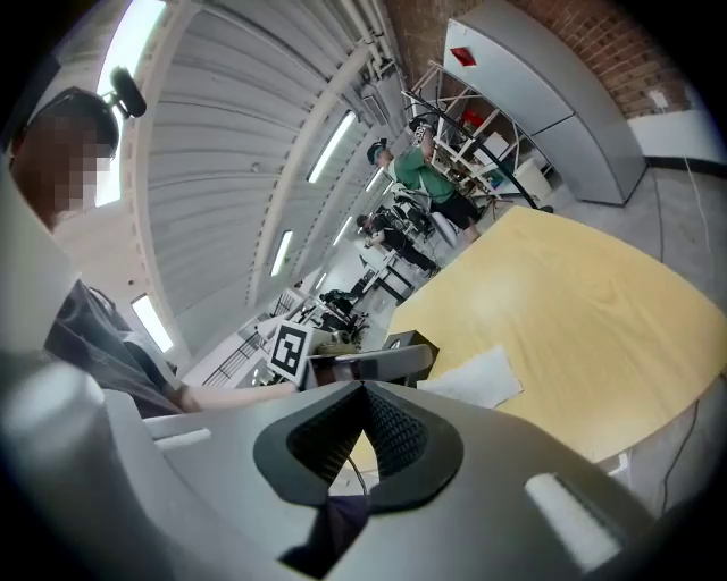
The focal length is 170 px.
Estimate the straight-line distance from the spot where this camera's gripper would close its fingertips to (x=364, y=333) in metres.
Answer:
4.337

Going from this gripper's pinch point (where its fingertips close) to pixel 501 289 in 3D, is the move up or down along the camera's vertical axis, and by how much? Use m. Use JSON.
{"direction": "up", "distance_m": 0.062}

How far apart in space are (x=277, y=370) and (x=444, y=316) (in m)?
0.387

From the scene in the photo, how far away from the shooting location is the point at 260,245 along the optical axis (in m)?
2.950

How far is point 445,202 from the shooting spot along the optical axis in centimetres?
132.0

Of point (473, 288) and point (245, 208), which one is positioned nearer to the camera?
point (473, 288)

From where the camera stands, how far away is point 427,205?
142.8 centimetres

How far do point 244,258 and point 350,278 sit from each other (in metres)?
2.702

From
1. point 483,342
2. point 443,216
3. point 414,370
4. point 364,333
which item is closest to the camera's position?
point 414,370

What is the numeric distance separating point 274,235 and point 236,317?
92.20 inches

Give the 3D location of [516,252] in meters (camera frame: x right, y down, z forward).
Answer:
(0.339, -0.094, 0.304)

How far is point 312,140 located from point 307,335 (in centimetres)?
288.5

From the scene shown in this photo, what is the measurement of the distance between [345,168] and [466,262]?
4154 millimetres

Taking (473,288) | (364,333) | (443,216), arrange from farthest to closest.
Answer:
1. (364,333)
2. (443,216)
3. (473,288)

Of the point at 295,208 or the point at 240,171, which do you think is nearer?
the point at 240,171

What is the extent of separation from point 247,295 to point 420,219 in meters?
5.418

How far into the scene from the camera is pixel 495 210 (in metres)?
2.120

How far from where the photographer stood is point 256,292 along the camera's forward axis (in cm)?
371.5

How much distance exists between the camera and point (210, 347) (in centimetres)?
302.3

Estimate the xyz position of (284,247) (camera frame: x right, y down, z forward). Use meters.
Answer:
(-1.598, -0.934, 3.198)

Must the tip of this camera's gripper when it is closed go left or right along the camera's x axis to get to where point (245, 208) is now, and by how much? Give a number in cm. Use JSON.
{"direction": "left", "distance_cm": 170.6}

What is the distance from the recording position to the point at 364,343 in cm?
378.6

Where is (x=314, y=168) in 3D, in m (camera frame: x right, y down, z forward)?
(-0.756, -1.900, 2.192)

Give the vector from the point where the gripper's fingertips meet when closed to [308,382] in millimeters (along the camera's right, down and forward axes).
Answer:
(-53, 43, 62)

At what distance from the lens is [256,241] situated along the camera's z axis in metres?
2.773

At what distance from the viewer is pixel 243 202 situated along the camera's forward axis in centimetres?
193.4
